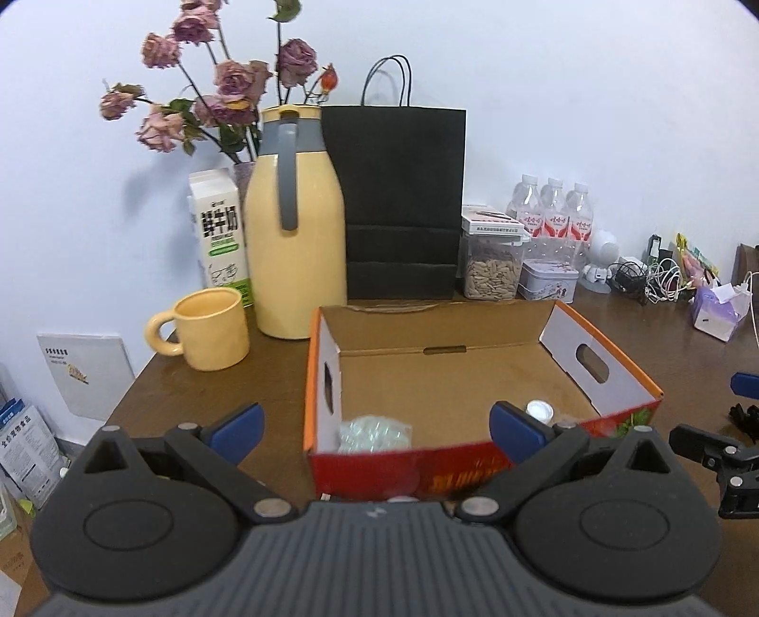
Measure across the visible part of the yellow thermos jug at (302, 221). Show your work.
Real size ≈ 13.1 cm
Edge pixels: (245, 224), (344, 219)
Apparent size = √((344 - 245)² + (224 - 219)²) = 99 px
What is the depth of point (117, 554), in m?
0.036
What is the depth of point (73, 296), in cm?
70.4
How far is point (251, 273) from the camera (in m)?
0.467
